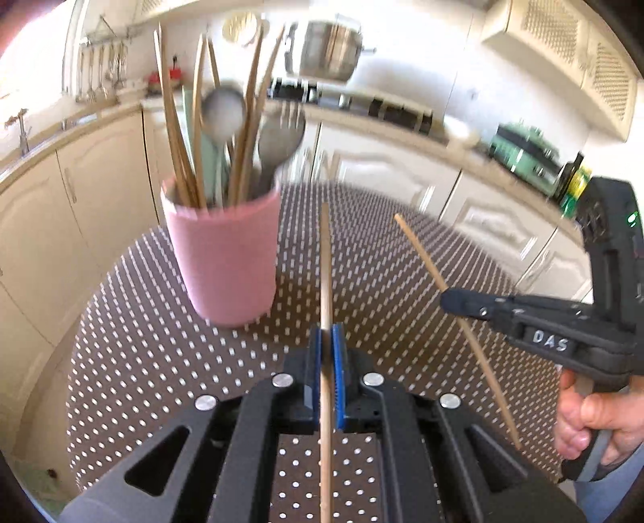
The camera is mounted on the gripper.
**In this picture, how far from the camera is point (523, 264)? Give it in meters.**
0.653 m

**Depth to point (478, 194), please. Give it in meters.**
0.578 m

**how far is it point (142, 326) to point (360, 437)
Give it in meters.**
0.201 m

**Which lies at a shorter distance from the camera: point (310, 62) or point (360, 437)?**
Point (360, 437)

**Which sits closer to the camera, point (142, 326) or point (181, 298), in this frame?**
Point (142, 326)

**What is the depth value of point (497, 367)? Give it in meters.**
0.205 m

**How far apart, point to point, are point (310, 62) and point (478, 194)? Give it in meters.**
0.699 m

